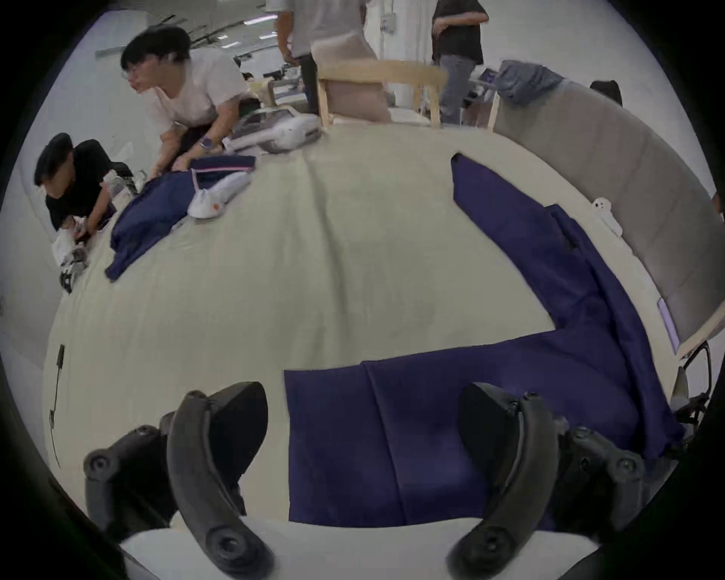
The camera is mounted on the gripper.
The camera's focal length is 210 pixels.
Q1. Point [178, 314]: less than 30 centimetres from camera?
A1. Yes.

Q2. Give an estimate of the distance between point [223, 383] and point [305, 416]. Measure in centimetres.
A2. 8.6 centimetres or so.

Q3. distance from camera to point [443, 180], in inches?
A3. Its depth is about 13.7 inches.

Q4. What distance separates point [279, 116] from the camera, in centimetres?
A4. Maybe 41.1 centimetres.

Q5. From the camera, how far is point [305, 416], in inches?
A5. That's 5.6 inches.

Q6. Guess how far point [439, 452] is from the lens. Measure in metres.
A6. It's 0.124 metres away.

